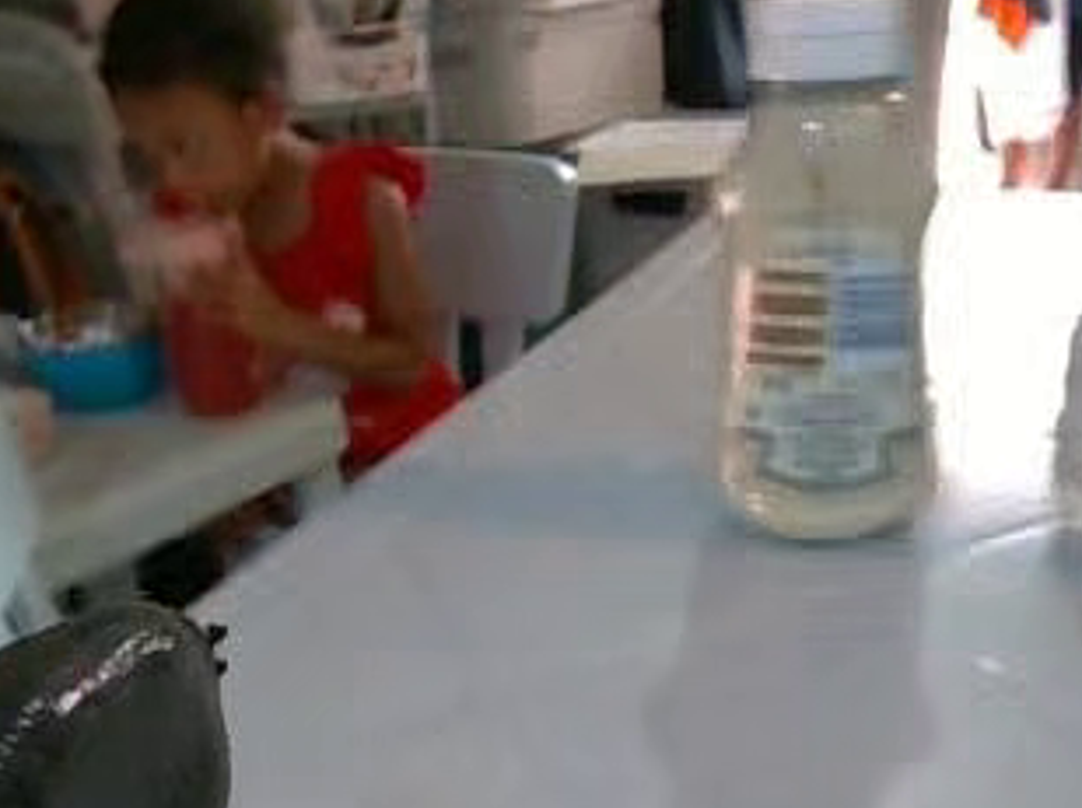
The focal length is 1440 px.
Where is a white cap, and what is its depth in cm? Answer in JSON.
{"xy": [807, 36], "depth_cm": 34.0}
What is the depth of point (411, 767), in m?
0.298
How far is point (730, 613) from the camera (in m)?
0.356
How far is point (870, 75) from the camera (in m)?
0.344
